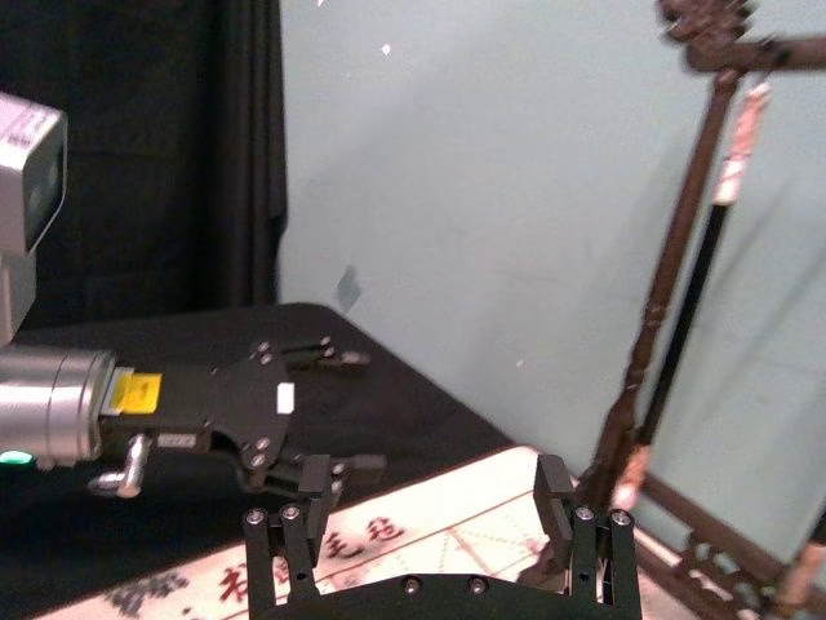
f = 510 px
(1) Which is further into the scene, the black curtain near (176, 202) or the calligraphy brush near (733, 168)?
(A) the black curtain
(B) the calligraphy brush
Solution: A
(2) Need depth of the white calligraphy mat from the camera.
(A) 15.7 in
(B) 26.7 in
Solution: A
